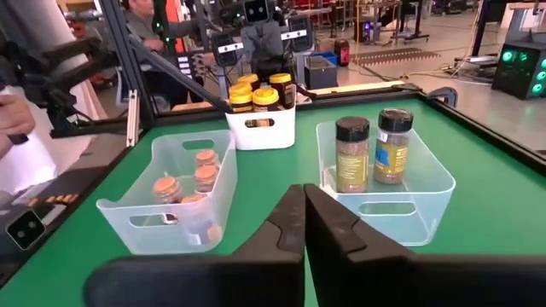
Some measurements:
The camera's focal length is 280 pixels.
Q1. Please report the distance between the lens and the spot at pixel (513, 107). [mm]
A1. 2640 mm.

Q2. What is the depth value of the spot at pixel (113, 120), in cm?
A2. 81.4 cm.

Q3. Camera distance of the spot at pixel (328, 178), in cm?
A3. 45.0 cm.

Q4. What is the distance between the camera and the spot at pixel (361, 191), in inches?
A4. 15.7 in.

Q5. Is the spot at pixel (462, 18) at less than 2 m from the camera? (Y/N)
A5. N.

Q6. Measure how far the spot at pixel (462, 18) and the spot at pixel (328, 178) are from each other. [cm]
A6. 648.2 cm.

